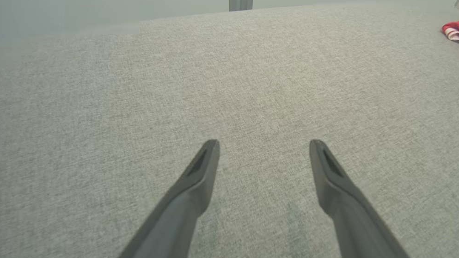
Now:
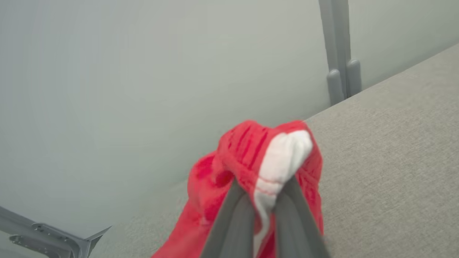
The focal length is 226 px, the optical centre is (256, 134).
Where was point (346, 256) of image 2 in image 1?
[162, 87]
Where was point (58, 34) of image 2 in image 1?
out of view
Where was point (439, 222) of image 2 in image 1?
[265, 73]
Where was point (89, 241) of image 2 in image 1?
out of view
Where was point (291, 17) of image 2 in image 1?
out of view
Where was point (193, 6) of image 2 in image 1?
out of view
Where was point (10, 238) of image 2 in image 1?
out of view
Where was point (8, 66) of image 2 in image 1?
out of view
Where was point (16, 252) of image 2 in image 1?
out of view
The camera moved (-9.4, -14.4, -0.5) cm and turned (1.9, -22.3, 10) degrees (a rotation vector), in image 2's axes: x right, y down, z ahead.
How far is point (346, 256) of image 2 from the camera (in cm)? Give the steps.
Match in image 1: (162, 87)
Lens distortion: small
With the camera's turn undone = (162, 87) rotated by (-1.9, 22.3, -10) degrees = (249, 107)
Disparity in y = 107 − 256 = -149 px
Pixels from centre = 107 − 134 = -27 px
Depth = (focal length × move down − pixels from centre × move ahead) ÷ disparity = (226 × (-14.4) − (-27) × (-0.5)) ÷ (-149) = (-3254.4 − 13.5) ÷ (-149) = -3267.9 ÷ (-149) = 21.9 cm
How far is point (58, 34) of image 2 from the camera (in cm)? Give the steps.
Match in image 1: out of view, so can't triangulate
Estimated depth ≈ 39.8 cm
